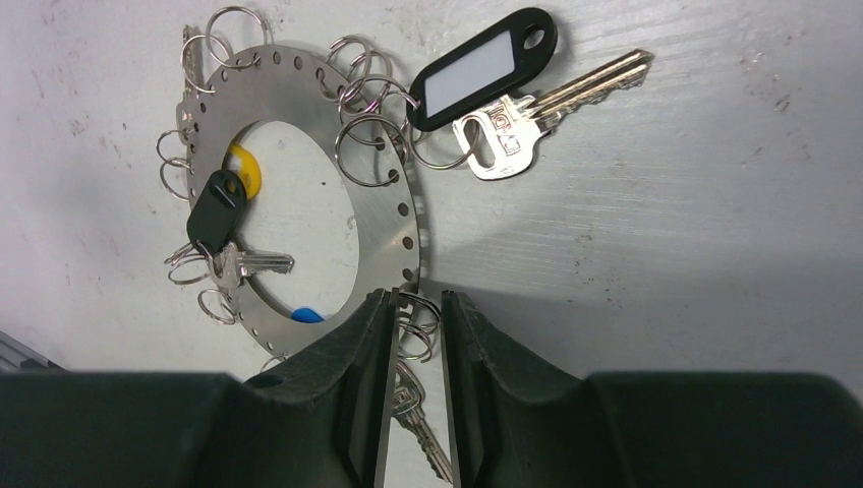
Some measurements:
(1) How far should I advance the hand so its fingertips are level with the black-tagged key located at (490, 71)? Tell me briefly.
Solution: About 2.8 cm along the axis.
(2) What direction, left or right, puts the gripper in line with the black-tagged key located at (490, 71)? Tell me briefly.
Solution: Right!
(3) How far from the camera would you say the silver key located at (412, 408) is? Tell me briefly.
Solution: Close to 17.5 cm.
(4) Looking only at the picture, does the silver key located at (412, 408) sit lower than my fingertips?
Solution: Yes.
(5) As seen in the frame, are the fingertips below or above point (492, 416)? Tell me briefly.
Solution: In the frame, the fingertips are above point (492, 416).
